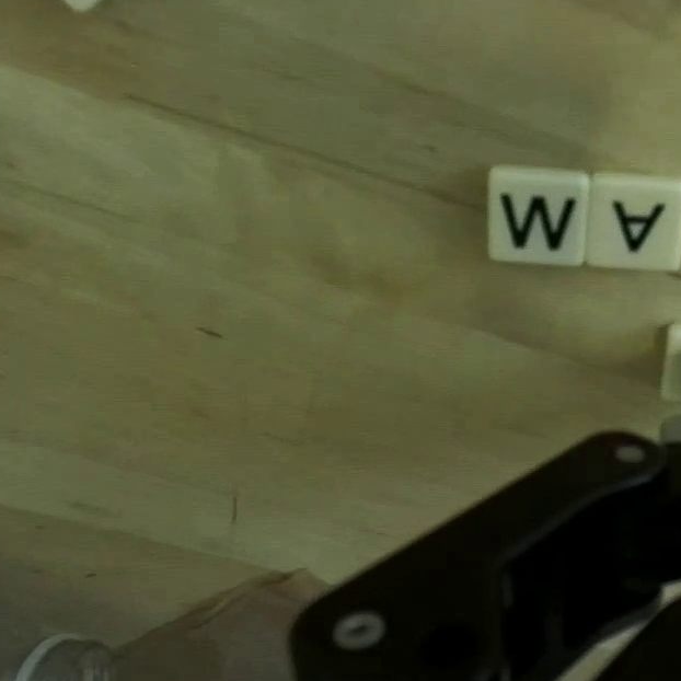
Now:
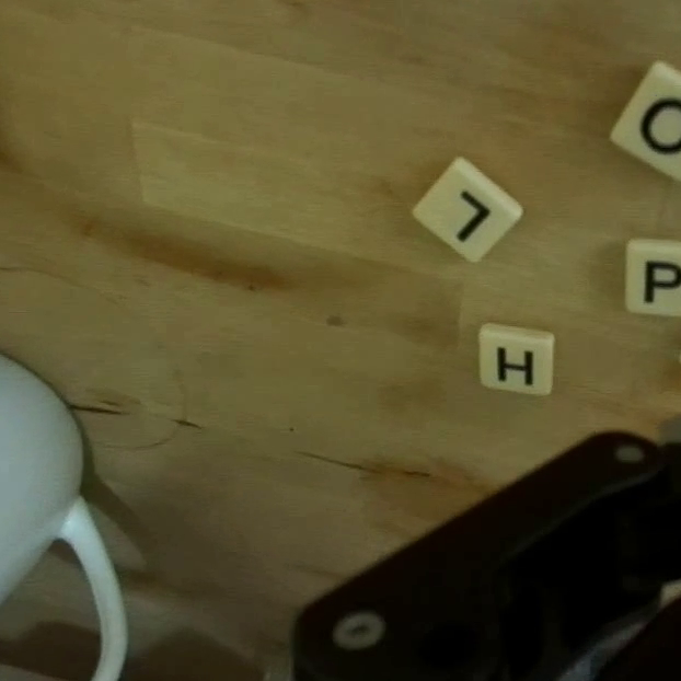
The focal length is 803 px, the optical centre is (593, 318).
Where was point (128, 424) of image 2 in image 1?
out of view
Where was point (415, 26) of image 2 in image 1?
out of view
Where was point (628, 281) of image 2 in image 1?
out of view
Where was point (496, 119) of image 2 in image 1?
out of view
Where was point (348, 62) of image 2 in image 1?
out of view
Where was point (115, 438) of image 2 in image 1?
out of view
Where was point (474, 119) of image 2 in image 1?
out of view
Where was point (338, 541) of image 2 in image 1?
out of view
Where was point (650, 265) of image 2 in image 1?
out of view
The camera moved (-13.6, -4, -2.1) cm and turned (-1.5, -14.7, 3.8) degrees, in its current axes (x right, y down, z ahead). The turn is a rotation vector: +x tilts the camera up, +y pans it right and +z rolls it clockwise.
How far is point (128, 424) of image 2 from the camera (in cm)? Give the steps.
In image 1: out of view, so can't triangulate
Depth ≈ 25.2 cm
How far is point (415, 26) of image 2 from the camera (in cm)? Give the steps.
In image 1: out of view, so can't triangulate
Depth ≈ 16.1 cm
